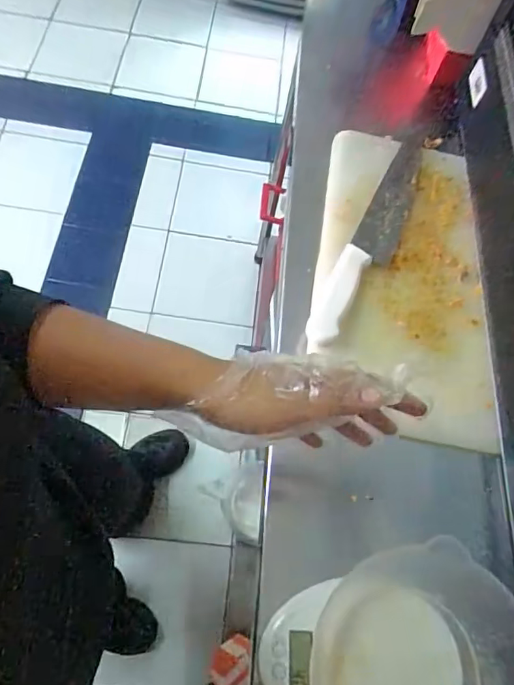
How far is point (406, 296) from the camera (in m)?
0.580
